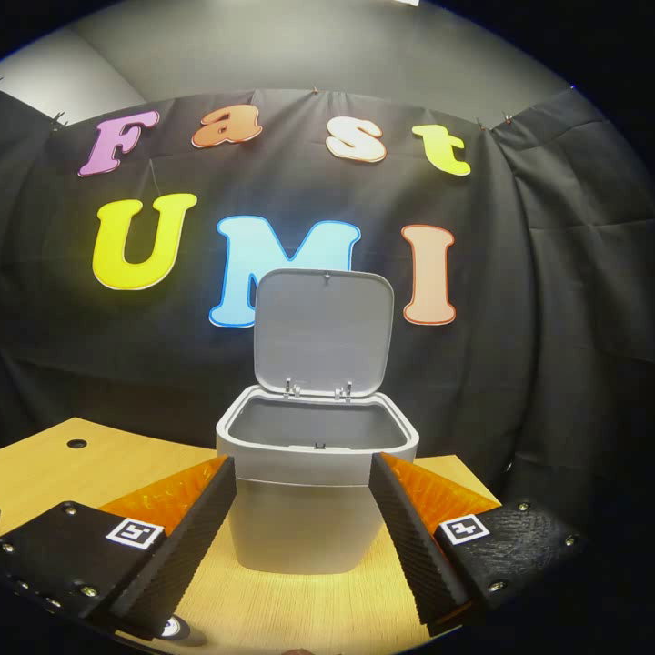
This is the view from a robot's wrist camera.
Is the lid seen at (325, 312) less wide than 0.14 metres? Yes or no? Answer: no
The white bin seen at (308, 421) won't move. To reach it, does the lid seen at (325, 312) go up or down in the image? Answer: down
